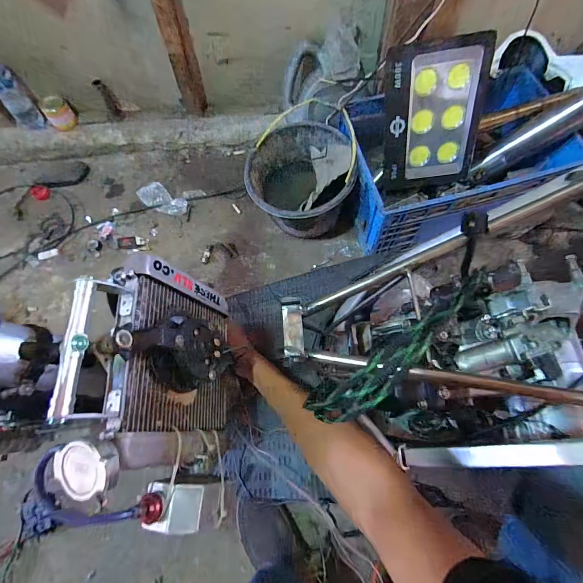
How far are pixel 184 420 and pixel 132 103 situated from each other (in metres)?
1.047

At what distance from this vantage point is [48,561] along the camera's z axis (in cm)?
73.4

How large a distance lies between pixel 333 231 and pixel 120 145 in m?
0.736

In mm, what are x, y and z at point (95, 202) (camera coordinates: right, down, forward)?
(-607, -274, 1110)

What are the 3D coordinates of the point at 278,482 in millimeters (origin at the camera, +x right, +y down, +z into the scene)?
(-20, 318, 557)

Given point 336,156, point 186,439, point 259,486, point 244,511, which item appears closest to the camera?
point 186,439

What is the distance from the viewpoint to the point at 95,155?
3.771 feet

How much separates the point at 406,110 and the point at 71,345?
0.858 metres

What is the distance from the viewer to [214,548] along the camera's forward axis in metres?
0.735

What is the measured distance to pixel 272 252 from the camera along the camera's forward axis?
1.012 m

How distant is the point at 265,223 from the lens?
3.441 feet

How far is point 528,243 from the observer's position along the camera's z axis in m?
1.005

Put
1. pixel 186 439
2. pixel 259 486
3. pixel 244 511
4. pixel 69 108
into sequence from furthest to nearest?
pixel 69 108, pixel 244 511, pixel 259 486, pixel 186 439

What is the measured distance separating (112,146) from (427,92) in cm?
94.6

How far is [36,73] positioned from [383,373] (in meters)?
1.230

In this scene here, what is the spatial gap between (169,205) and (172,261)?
9.20 inches

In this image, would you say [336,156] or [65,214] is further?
[65,214]

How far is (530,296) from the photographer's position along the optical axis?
1.614ft

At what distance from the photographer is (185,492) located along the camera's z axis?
38.5 centimetres

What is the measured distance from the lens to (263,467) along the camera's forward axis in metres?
0.574

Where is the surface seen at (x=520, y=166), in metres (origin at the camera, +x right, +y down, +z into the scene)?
(0.619, -0.333, 0.903)

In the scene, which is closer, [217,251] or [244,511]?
[244,511]

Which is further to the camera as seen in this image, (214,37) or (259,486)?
(214,37)
